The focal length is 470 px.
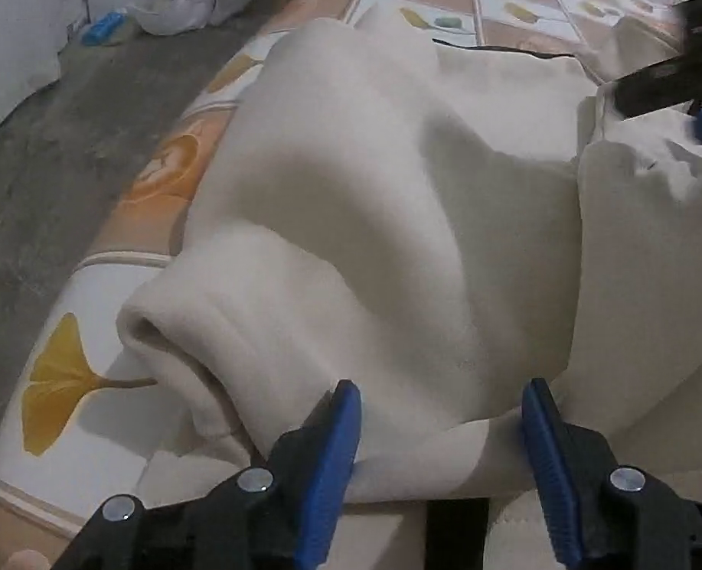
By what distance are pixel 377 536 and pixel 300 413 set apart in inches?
1.47

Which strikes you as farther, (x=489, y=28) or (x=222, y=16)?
(x=222, y=16)

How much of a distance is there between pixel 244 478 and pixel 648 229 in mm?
126

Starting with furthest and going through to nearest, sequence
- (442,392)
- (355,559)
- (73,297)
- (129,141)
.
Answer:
(129,141)
(73,297)
(442,392)
(355,559)

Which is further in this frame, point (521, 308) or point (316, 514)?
point (521, 308)

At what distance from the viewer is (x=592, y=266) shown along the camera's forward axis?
126 mm

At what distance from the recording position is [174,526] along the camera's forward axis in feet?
0.241

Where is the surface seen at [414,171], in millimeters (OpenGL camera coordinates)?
(20, 37, -149)

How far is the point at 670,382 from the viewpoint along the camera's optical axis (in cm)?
11.1

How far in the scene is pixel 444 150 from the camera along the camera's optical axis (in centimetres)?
16.3

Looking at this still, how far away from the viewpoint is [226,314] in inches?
4.37

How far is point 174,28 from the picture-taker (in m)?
1.266

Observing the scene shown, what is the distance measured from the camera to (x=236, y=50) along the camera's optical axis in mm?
1239

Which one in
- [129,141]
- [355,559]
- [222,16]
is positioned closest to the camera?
[355,559]

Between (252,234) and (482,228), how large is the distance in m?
0.073

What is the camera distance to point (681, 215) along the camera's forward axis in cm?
11.5

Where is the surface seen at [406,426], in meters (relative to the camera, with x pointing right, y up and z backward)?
(0.014, -0.038, -0.123)

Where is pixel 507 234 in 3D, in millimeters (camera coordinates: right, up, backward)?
(51, 17, -149)

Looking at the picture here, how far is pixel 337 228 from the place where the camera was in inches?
5.36

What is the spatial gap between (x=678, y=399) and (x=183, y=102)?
118.5cm

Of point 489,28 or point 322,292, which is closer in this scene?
point 322,292

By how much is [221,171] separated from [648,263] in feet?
0.440

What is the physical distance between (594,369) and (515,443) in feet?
0.115
